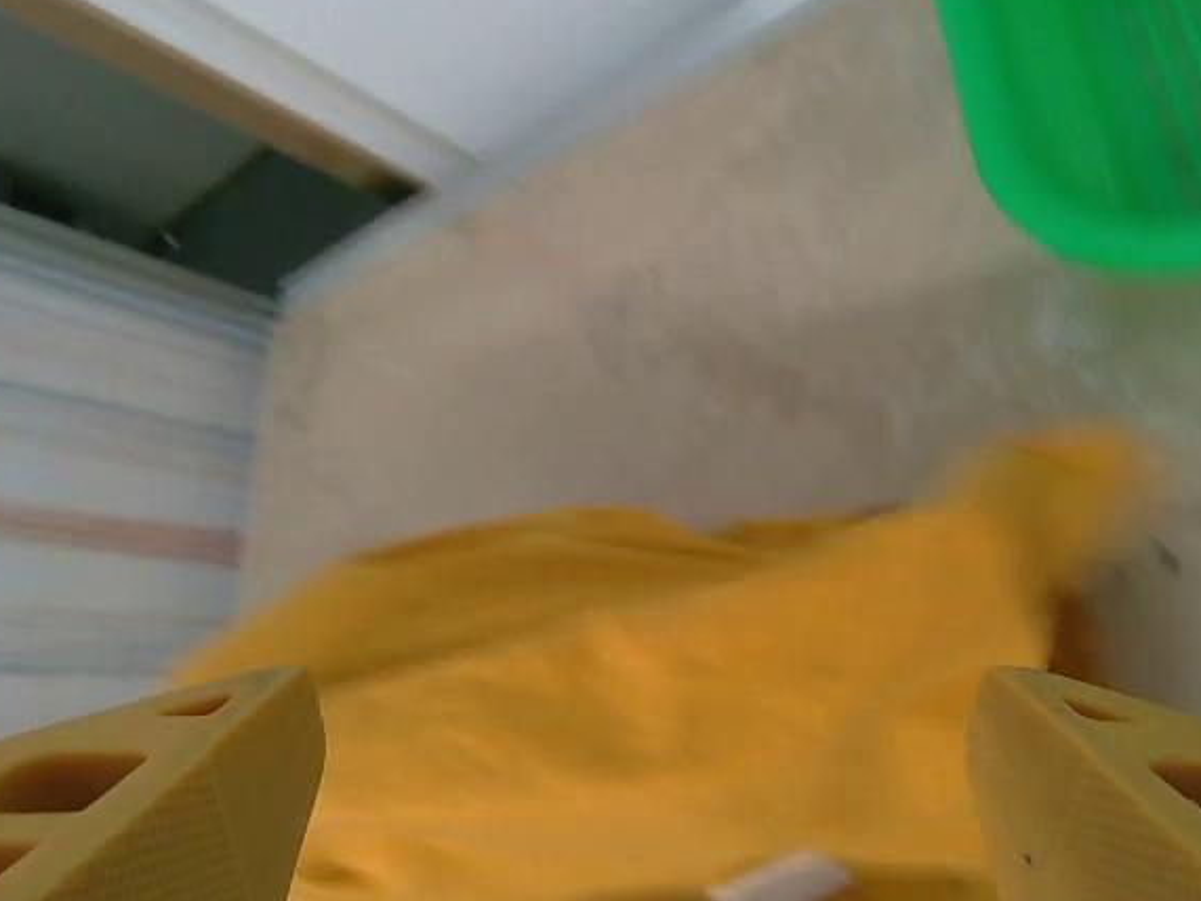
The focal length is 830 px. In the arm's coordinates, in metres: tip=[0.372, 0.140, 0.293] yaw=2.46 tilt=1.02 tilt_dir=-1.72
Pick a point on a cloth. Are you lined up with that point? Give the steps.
Cloth: at (594, 712)
Where the gripper would land if lowered straight down: (1146, 715)
Error right in the picture ~ -0.118 m
Error up in the picture ~ 0.000 m
Picture right, in the arm's axes = (cos(yaw), sin(yaw)) = (cos(2.46), sin(2.46)) = (-0.777, 0.630)
Picture up, in the arm's axes = (-sin(yaw), cos(yaw)) = (-0.630, -0.777)
Move = error right * picture right + error up * picture up = -0.118 * (-0.777, 0.630) + 0.000 * (-0.630, -0.777) = (0.092, -0.074) m
New position = tip + move = (0.372, 0.140) + (0.092, -0.074) = (0.464, 0.066) m
Distance to move = sqrt(0.092**2 + (-0.074)**2) = 0.118 m
Lined up (within 0.02 m)? 0.118 >= 0.02, so no
